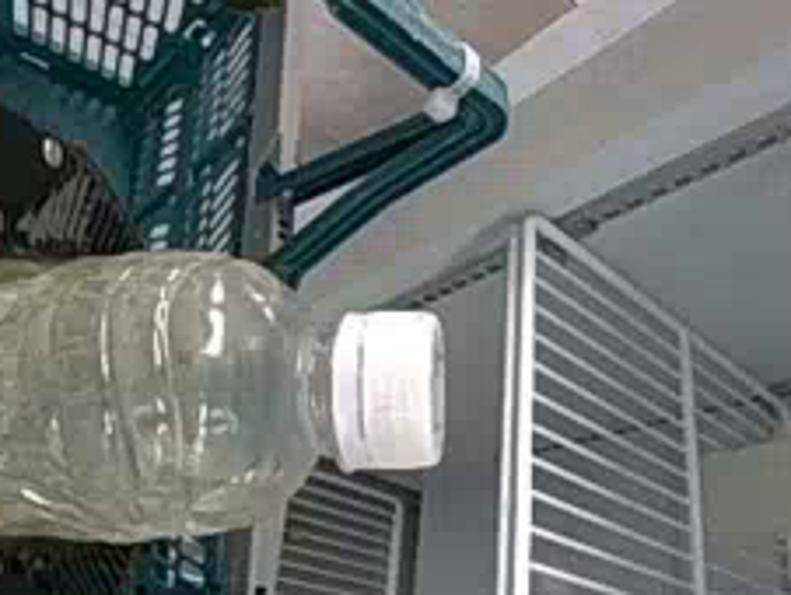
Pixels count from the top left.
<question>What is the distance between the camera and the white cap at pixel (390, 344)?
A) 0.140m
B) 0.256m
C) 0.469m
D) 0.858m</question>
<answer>A</answer>
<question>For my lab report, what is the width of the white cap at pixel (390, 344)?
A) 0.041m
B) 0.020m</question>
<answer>B</answer>
